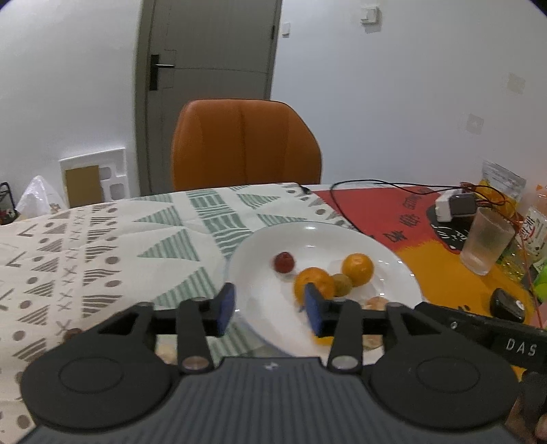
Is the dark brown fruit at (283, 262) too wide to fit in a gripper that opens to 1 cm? yes
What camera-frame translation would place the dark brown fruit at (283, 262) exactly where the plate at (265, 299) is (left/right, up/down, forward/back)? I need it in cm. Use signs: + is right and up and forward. (-2.0, -3.3, -3.3)
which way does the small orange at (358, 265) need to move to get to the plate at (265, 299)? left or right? left
